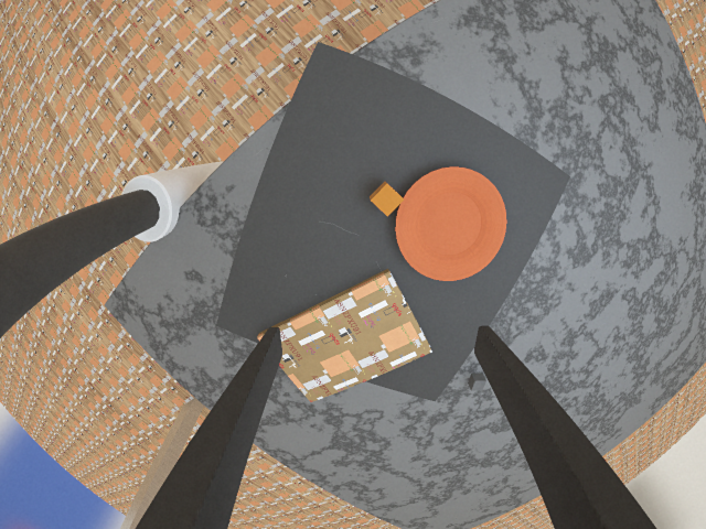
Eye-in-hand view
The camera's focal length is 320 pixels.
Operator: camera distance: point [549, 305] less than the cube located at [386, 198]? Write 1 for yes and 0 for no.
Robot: 0
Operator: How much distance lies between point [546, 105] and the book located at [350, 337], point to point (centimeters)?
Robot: 40.6
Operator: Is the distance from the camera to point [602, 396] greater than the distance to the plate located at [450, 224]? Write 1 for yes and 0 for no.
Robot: 1
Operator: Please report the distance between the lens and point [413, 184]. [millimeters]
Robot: 367
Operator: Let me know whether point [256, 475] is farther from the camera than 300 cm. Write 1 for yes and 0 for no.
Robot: 0
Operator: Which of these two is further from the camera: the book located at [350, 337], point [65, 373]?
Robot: point [65, 373]
